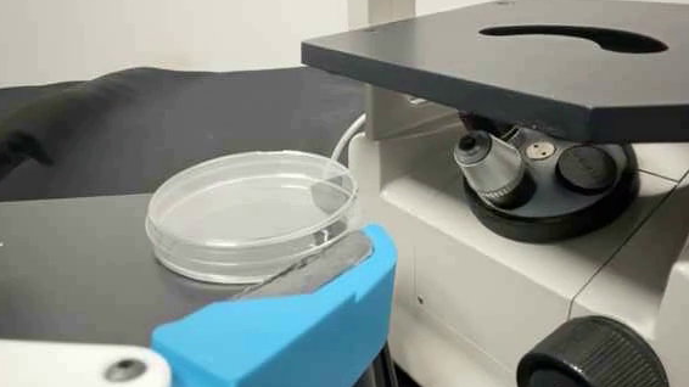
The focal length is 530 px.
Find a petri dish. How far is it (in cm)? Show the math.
Position in the image: (240, 217)
Edge pixels: (146, 222), (356, 213)
Apparent size = sqrt((356 - 146)^2 + (222 - 213)^2) = 210 px
Real size: about 8.3 cm
Depth = focal length * real size / apparent size = 530 * 8.3 / 210 = 20.9 cm
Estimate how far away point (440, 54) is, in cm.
22.4
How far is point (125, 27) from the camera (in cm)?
107.0
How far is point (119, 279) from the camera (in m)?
0.197
